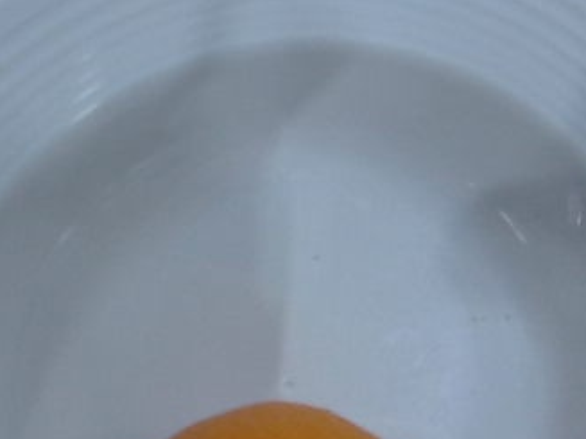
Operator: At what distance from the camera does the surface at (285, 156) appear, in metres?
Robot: approx. 0.191 m
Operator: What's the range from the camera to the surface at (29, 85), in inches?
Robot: approx. 6.3 in
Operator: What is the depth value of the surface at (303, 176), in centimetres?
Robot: approx. 19.5 cm
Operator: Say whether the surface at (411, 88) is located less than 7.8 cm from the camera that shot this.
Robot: no
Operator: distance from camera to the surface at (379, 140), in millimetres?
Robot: approx. 197 mm
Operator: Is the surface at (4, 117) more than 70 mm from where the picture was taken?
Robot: yes
